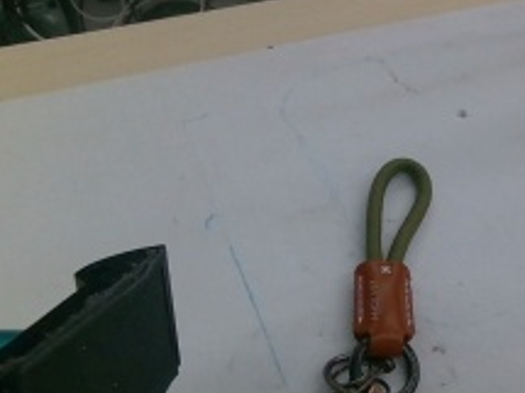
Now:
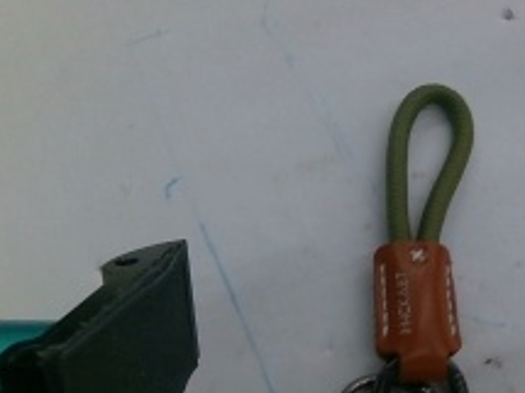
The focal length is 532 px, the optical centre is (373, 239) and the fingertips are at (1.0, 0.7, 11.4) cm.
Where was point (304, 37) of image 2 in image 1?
[311, 123]
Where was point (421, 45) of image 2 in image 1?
[396, 131]
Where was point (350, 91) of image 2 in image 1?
[343, 161]
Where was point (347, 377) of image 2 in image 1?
[332, 353]
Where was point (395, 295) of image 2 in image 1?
[369, 295]
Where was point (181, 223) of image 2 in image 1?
[216, 245]
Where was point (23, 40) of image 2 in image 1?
[106, 117]
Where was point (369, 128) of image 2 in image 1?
[356, 187]
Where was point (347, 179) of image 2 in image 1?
[338, 221]
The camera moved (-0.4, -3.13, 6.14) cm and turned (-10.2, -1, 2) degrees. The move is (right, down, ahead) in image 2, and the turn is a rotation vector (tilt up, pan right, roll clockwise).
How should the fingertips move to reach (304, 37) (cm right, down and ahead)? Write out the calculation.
Match in image 1: (311, 123)
Lens distortion: small
Corrected for the turn = (311, 123) rotated by (10.2, 1, -2) degrees = (311, 21)
Shift in y = 21 − 37 = -16 px
Pixels from centre = 21 − 239 = -218 px
Depth = (focal length × move down − pixels from centre × move ahead) ÷ shift = (532 × (-3.13) − (-218) × 6.14) ÷ (-16) = (-1665.16 − (-1338.52)) ÷ (-16) = -326.64 ÷ (-16) = 20.4 cm
Right of the camera = (x − centre x) × depth ÷ focal length = (304 − 373) × 20.4 ÷ 532 = -2.6 cm
Down from the camera = (y − centre y) × depth ÷ focal length = (37 − 239) × 20.4 ÷ 532 = -7.7 cm
From the fingertips = (right, down, depth) − fingertips = (-2.6, -7.7, 20.4) − (1.0, 0.7, 11.4) = (-3.6, -8.4, 9.0) cm
Would the fingertips close on that exact spot? no
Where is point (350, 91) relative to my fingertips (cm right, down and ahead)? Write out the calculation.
Match in image 1: (343, 161)
Lens distortion: small
Corrected for the turn = (343, 161) rotated by (10.2, 1, -2) degrees = (347, 62)
Shift in y = 62 − 91 = -29 px
Pixels from centre = 62 − 239 = -177 px
Depth = (focal length × move down − pixels from centre × move ahead) ÷ shift = (532 × (-3.13) − (-177) × 6.14) ÷ (-29) = (-1665.16 − (-1086.78)) ÷ (-29) = -578.38 ÷ (-29) = 19.9 cm
Right of the camera = (x − centre x) × depth ÷ focal length = (350 − 373) × 19.9 ÷ 532 = -0.9 cm
Down from the camera = (y − centre y) × depth ÷ focal length = (91 − 239) × 19.9 ÷ 532 = -5.5 cm
From the fingertips = (right, down, depth) − fingertips = (-0.9, -5.5, 19.9) − (1.0, 0.7, 11.4) = (-1.9, -6.2, 8.5) cm
Would the fingertips close on that exact spot? no
